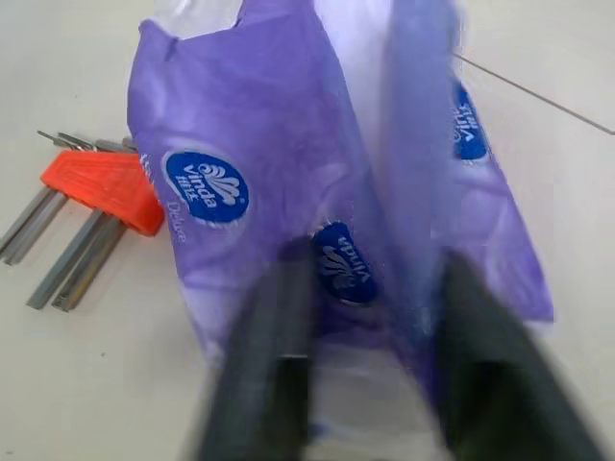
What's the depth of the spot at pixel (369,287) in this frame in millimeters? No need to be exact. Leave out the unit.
91
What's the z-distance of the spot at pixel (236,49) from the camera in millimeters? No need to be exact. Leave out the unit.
109
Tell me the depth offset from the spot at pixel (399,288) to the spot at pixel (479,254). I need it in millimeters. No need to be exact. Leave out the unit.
20
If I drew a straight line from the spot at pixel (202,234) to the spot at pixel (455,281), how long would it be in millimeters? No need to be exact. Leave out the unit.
71
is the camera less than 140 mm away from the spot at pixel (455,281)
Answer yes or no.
yes
